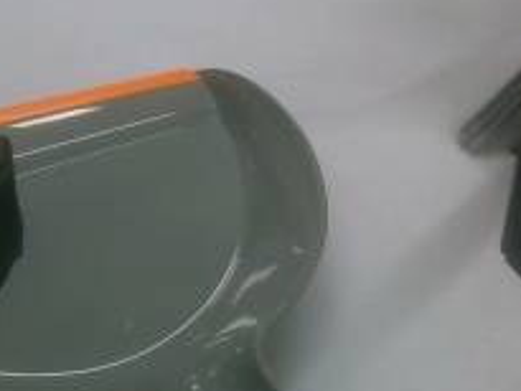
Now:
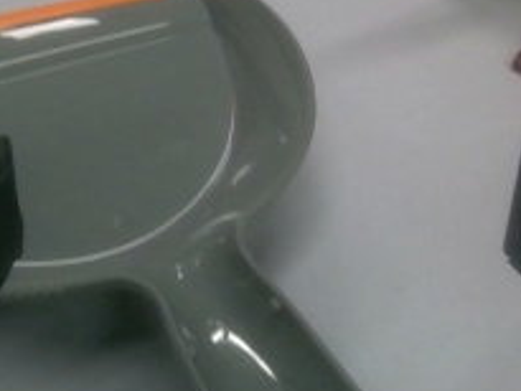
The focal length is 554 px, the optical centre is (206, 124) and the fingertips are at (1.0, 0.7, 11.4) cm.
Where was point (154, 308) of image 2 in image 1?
out of view
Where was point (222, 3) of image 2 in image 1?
[228, 93]
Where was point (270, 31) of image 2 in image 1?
[277, 123]
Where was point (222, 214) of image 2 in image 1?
[236, 319]
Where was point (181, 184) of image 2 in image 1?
[194, 285]
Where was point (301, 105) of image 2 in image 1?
[310, 202]
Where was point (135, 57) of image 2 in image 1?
[145, 148]
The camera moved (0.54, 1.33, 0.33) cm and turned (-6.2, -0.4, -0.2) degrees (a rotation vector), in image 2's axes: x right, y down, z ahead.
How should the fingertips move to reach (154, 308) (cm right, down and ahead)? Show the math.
Match in image 1: out of view, so can't triangulate
Depth ≈ 15.8 cm
Right of the camera = (x − centre x) × depth ÷ focal length = (154 − 206) × 15.8 ÷ 554 = -1.5 cm
Down from the camera = (y − centre y) × depth ÷ focal length = (308 − 124) × 15.8 ÷ 554 = 5.2 cm
From the fingertips = (right, down, depth) − fingertips = (-1.5, 5.2, 15.8) − (1.0, 0.7, 11.4) = (-2.5, 4.5, 4.4) cm
Would closing now pinch that exact spot? no
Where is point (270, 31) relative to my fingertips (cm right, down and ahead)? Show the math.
Match in image 1: (277, 123)
Lens distortion: small
Corrected for the turn = (277, 123) rotated by (6.2, 0.4, 0.2) degrees = (281, 63)
Parallax in y = 63 − 31 = 32 px
Pixels from centre = 63 − 124 = -61 px
Depth = (focal length × move down − pixels from centre × move ahead) ÷ parallax = (554 × 1.33 − (-61) × 0.33) ÷ 32 = (736.82 − (-20.13)) ÷ 32 = 756.95 ÷ 32 = 23.7 cm
Right of the camera = (x − centre x) × depth ÷ focal length = (270 − 206) × 23.7 ÷ 554 = 2.7 cm
Down from the camera = (y − centre y) × depth ÷ focal length = (31 − 124) × 23.7 ÷ 554 = -4.0 cm
From the fingertips = (right, down, depth) − fingertips = (2.7, -4.0, 23.7) − (1.0, 0.7, 11.4) = (1.7, -4.7, 12.3) cm
Would closing now pinch that exact spot? no
